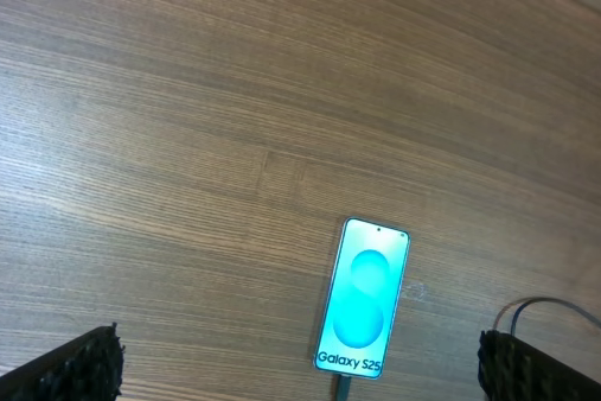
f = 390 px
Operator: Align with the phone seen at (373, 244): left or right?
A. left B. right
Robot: B
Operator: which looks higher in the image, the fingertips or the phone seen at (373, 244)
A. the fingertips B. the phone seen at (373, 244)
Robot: B
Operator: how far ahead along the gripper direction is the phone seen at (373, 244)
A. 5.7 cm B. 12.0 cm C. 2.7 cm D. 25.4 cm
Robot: D
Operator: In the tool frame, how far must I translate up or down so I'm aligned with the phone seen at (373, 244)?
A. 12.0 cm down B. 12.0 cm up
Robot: A
